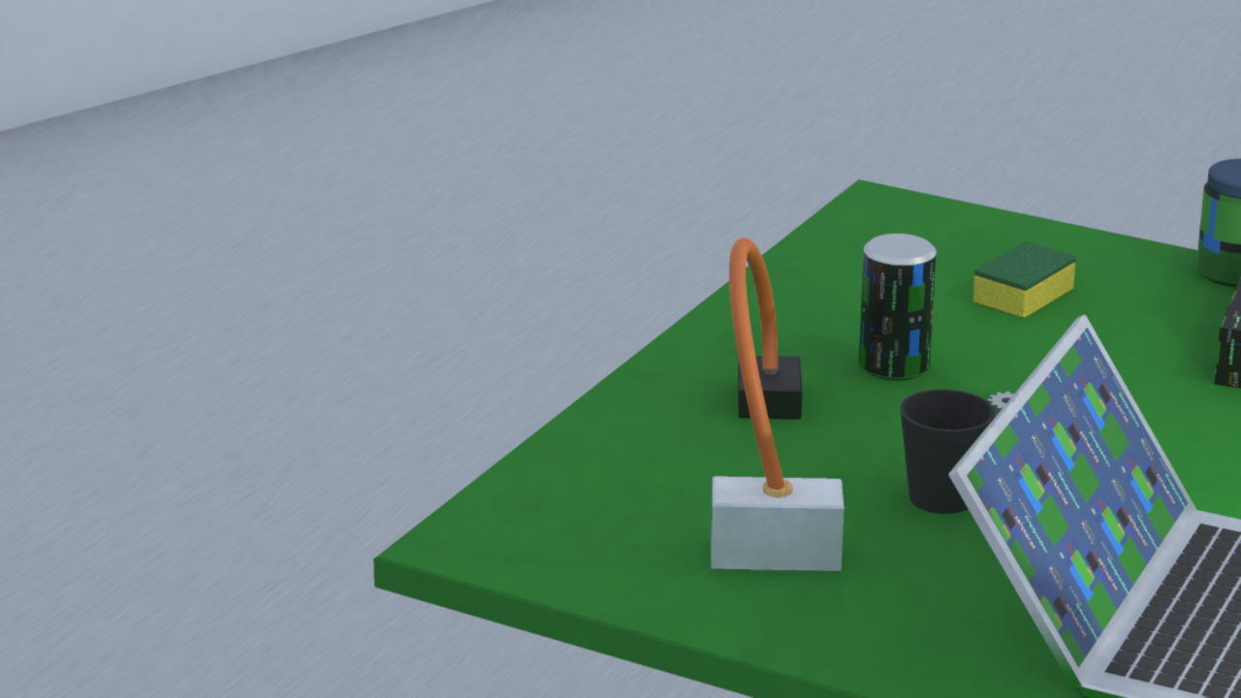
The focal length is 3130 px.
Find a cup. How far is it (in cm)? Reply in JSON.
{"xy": [939, 443], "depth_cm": 260.7}
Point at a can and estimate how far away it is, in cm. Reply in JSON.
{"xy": [897, 306], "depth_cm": 284.2}
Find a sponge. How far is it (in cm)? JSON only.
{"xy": [1024, 279], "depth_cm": 300.0}
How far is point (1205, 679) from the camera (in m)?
2.384
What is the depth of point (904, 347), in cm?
286.0
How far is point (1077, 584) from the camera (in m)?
2.429
